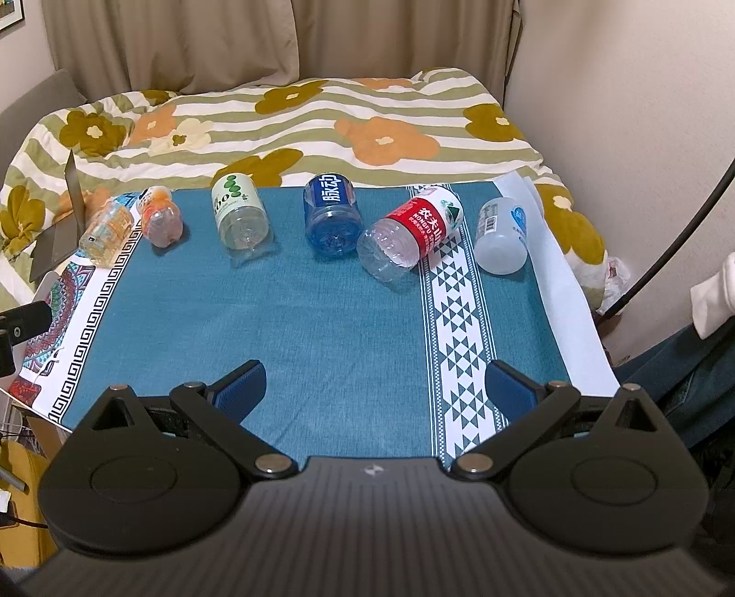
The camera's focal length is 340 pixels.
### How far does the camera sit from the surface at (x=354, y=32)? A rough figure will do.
around 1.17 meters

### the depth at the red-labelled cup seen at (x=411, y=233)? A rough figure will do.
around 0.34 meters

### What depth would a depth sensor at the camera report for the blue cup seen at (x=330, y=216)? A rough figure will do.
around 0.35 meters

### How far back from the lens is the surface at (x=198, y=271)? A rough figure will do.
around 0.38 meters

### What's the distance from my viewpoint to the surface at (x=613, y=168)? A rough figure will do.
around 0.71 meters

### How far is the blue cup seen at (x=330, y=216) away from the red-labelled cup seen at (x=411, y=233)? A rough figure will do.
around 0.09 meters

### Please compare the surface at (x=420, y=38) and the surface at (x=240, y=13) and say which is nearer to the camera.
the surface at (x=240, y=13)

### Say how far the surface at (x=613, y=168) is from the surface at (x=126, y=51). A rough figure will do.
around 1.97 meters

